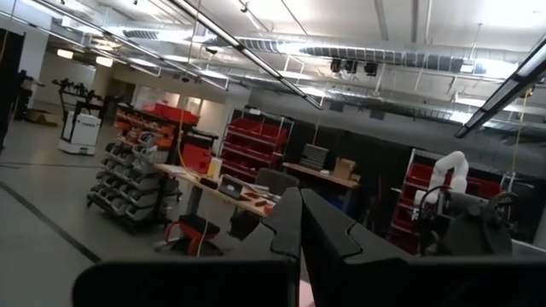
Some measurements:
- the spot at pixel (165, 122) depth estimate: 2.9 m.
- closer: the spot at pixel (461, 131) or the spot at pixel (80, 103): The spot at pixel (461, 131).
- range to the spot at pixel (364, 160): 4.8 m.
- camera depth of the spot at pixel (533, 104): 3.6 m.
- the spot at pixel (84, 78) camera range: 5.4 m.
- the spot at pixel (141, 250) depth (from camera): 2.5 m.
